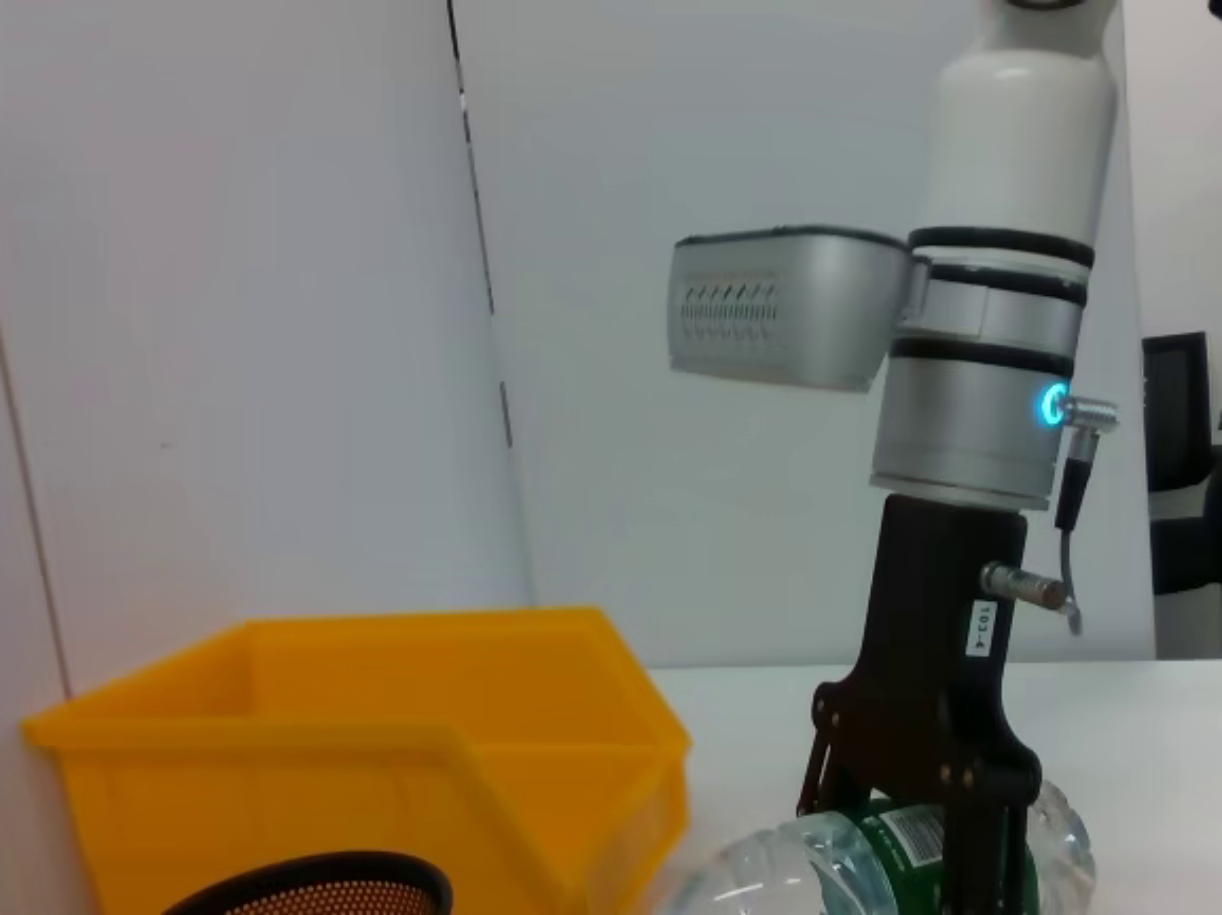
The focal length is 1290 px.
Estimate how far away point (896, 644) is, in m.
0.408
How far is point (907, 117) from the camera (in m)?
0.750
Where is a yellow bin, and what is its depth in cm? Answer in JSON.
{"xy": [509, 750], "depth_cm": 55.7}
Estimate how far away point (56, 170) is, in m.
0.515
